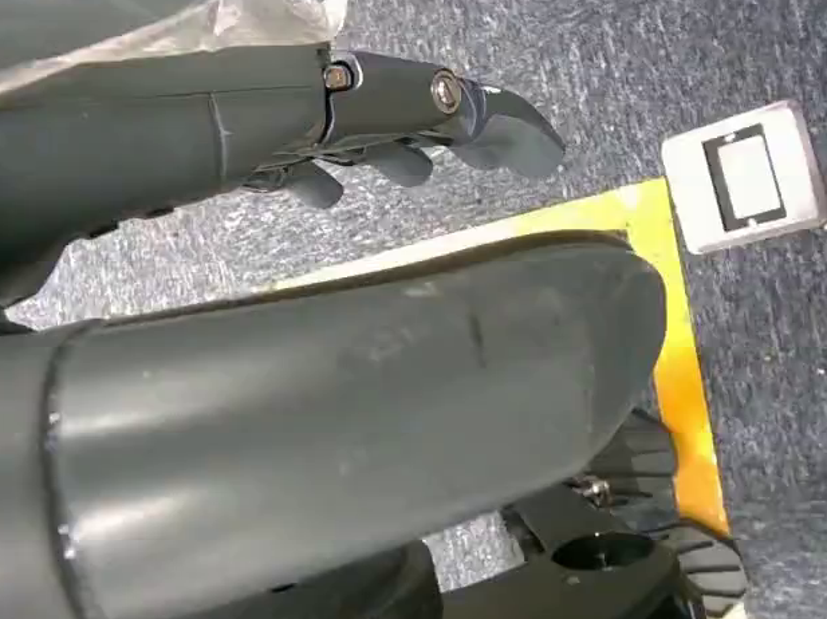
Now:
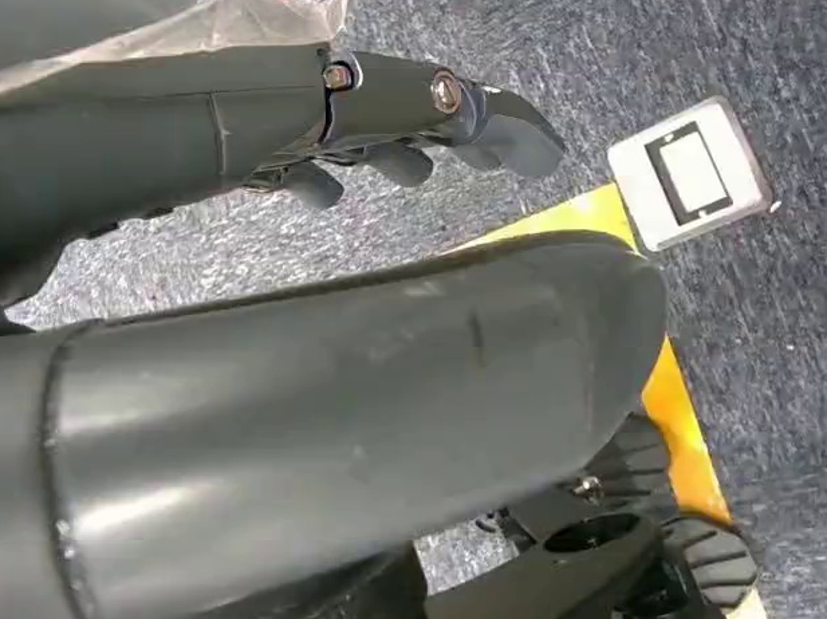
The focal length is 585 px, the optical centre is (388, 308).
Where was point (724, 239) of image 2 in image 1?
[770, 251]
